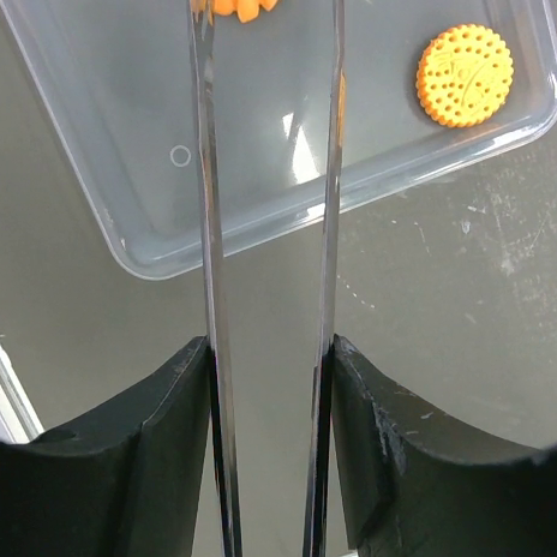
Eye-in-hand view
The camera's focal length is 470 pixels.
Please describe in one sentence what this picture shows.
A two-fingered gripper is positioned over a grey surface and a clear plastic tray containing a round, orange, cookie-like object and other orange material.

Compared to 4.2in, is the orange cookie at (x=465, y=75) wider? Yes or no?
no

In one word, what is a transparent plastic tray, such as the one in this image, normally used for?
Storage

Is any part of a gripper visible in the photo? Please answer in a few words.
Yes, it is visible.

